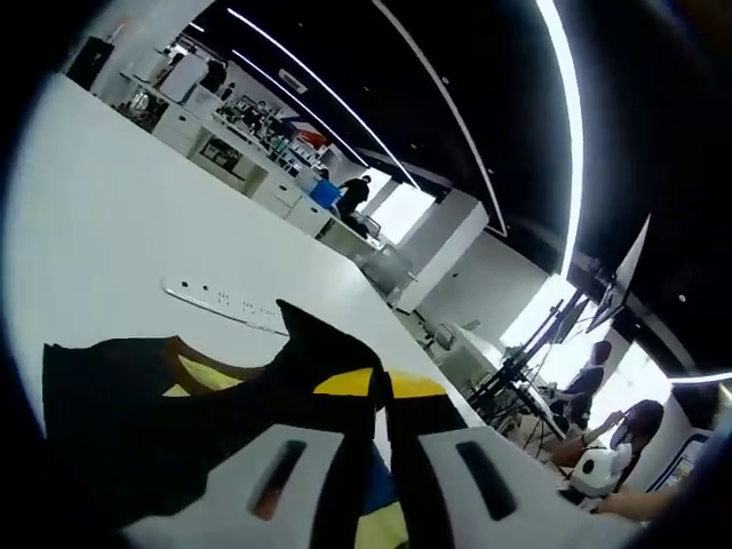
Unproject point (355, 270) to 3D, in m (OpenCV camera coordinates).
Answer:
(-0.093, 0.007, 1.028)

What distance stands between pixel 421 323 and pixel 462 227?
6.772ft

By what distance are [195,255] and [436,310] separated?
16.447ft

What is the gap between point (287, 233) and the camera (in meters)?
0.75

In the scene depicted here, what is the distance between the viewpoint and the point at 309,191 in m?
2.48

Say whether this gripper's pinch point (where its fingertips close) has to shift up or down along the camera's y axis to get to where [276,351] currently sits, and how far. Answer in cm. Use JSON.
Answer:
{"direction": "down", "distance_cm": 6.0}

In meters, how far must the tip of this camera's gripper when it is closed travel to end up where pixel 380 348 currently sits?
0.44

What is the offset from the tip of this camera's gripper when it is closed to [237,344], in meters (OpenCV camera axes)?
(-0.165, 0.041, 0.120)

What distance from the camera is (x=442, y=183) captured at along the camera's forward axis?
492.6 cm

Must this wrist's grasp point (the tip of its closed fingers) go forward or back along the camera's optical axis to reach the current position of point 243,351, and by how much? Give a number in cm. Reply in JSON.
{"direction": "forward", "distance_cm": 11.8}

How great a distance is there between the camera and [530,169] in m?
2.55

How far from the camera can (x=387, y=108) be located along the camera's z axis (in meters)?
3.59

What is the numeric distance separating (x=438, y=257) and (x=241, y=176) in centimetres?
396.9

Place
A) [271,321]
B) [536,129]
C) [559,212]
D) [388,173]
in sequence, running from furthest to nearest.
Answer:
[388,173], [559,212], [536,129], [271,321]

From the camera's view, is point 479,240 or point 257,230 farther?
point 479,240

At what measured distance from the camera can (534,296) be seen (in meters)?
4.01

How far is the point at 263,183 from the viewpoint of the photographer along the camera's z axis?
6.096 feet

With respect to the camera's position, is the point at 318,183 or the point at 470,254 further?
the point at 470,254

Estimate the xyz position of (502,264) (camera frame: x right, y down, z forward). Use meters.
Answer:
(2.648, -0.084, 4.602)

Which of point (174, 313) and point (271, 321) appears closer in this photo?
point (174, 313)

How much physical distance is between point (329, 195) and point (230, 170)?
2.68 meters

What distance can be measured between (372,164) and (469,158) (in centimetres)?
314.4

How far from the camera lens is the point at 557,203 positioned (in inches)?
102.13

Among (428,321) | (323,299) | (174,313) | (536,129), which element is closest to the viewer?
(174,313)

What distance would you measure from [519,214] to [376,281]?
2897 mm

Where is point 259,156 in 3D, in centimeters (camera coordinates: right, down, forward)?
(-124.8, -119.2, 213.2)

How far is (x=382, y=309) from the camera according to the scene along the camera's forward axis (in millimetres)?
833
